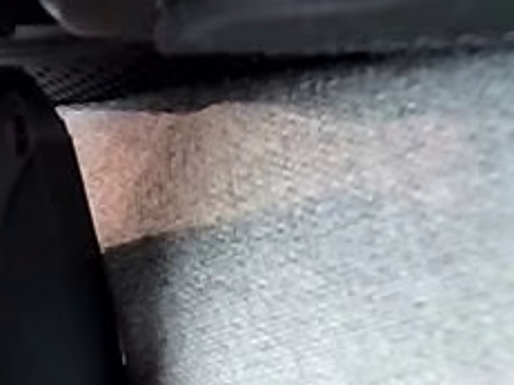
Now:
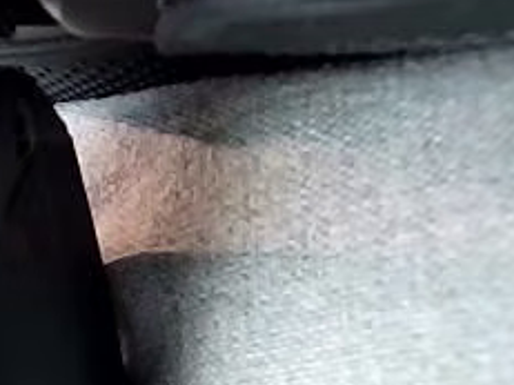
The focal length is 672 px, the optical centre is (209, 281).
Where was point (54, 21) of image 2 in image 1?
on the gripper
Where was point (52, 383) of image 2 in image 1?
on the gripper
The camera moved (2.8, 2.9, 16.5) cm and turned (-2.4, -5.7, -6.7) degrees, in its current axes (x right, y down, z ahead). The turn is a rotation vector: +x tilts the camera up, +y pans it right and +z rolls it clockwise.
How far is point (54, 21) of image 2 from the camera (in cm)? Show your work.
Match in image 1: it moves with the camera, so can't triangulate
Estimated depth ≈ 6.1 cm
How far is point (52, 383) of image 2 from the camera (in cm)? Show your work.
Match in image 1: it moves with the camera, so can't triangulate
Estimated depth ≈ 6.3 cm
